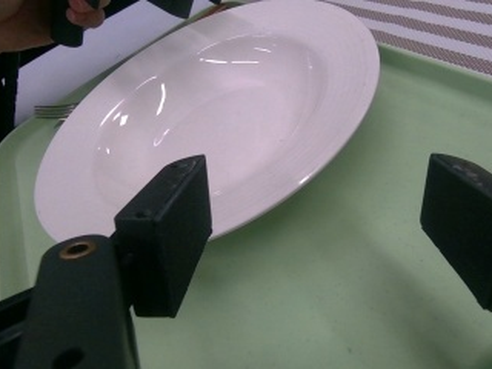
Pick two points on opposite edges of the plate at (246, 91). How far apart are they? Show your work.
Physical span ≈ 20.0 cm
Edge pixels: (43, 227), (368, 32)
Span in pixels = √((368 − 43)² + (227 − 32)²) = 379 px
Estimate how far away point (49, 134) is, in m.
0.30
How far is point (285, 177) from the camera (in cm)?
14.0
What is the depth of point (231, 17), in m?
0.26
